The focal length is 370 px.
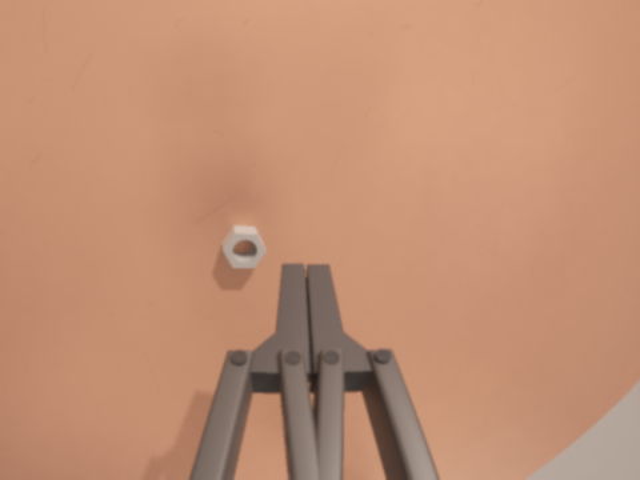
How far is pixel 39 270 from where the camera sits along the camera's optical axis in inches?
6.29

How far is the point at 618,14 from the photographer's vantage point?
0.204 metres

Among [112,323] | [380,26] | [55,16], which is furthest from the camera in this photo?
[112,323]

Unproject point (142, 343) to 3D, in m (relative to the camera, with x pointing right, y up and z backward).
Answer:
(-0.107, -0.064, -0.198)

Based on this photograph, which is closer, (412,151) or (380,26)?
(380,26)

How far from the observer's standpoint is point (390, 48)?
171 mm

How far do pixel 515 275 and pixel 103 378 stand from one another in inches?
12.50

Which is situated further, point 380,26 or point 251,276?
point 251,276

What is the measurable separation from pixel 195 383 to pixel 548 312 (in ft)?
1.079

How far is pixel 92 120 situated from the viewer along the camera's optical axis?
0.465 feet

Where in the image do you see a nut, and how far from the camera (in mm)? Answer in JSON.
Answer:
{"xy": [248, 256], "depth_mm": 190}

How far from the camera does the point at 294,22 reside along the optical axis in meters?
0.152

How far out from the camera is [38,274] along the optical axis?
16.0cm

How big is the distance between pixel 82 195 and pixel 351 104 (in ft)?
0.473

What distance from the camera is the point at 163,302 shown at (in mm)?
191

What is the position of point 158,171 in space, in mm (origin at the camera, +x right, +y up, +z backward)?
(-78, 33, -162)

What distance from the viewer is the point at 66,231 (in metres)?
0.157

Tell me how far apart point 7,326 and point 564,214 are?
0.423m
